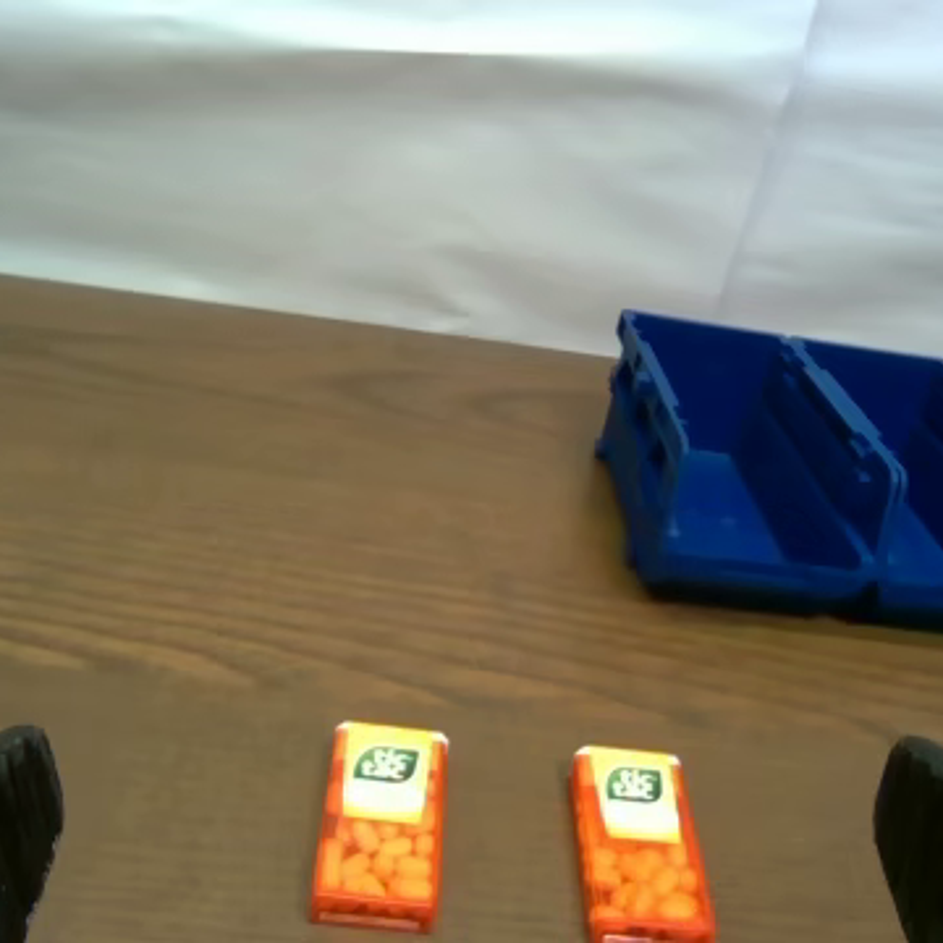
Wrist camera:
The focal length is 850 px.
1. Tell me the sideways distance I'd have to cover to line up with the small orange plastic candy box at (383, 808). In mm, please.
29 millimetres to the left.
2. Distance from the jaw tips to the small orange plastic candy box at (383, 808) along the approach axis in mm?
~120 millimetres.
